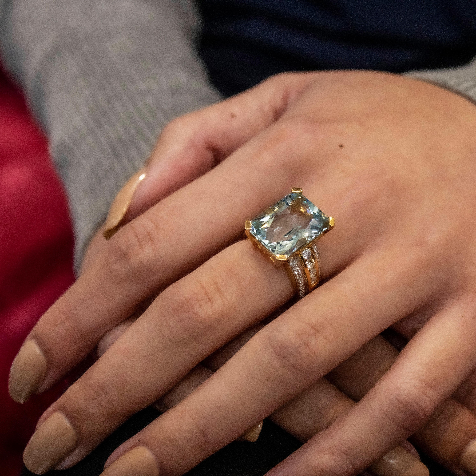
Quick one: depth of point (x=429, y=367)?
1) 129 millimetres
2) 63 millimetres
1)
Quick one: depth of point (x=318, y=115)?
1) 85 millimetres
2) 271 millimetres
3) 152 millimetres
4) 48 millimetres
3)
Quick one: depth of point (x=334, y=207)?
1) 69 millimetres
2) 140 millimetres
2)
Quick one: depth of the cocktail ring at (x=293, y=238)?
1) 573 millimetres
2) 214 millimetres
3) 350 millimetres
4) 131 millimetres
4)
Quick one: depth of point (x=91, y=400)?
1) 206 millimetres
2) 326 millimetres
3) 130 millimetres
3)
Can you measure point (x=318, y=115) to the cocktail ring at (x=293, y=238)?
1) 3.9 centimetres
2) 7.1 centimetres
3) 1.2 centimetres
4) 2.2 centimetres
1)
